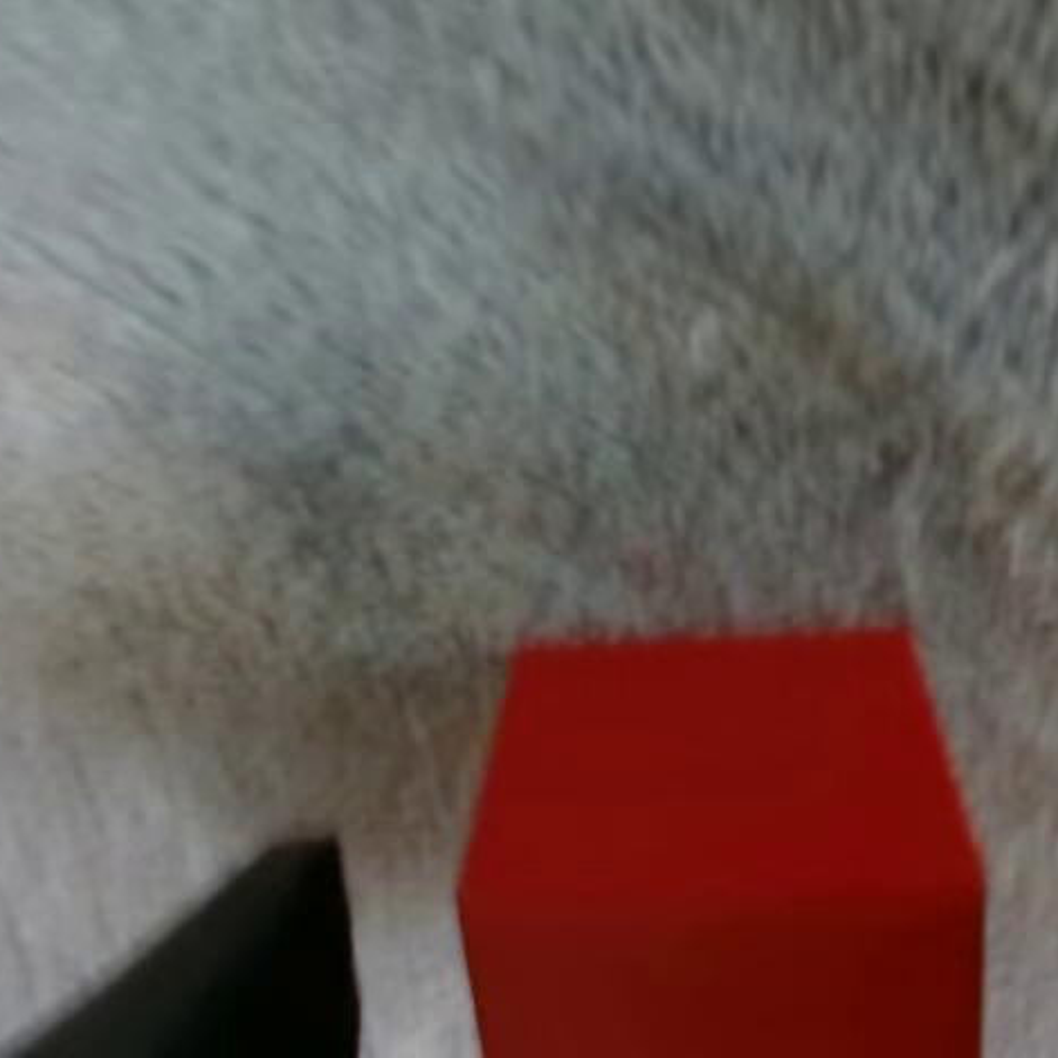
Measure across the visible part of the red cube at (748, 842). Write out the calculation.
Actual size ≈ 3.7 cm
Edges: (470, 842), (973, 842)
Size in the image = 973 − 470 = 503 px
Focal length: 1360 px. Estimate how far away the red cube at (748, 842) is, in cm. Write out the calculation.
Depth = focal length × actual size / size in the image = 1360 × 3.7 / 503 = 10.0 cm
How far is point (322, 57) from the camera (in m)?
0.11
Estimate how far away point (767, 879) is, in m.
0.10
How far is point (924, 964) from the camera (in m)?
0.10
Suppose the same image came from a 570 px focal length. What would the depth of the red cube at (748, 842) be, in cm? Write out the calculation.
Depth = focal length × actual size / size in the image = 570 × 3.7 / 503 = 4.2 cm
